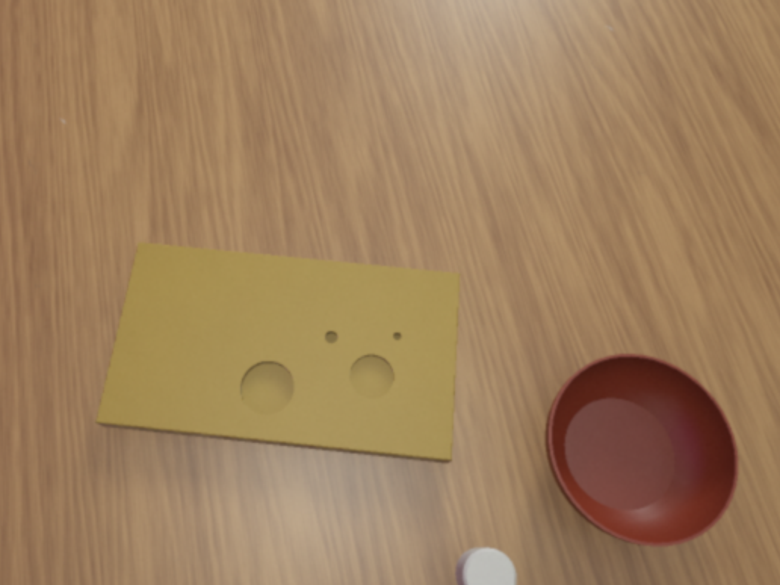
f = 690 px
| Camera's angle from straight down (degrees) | 20 |
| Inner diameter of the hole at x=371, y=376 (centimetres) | 2 |
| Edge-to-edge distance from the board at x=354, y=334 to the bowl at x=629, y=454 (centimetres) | 4 |
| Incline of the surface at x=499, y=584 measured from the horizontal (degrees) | 0 |
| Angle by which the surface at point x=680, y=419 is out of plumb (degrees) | 41 |
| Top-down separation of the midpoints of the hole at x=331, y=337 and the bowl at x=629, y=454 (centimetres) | 15 |
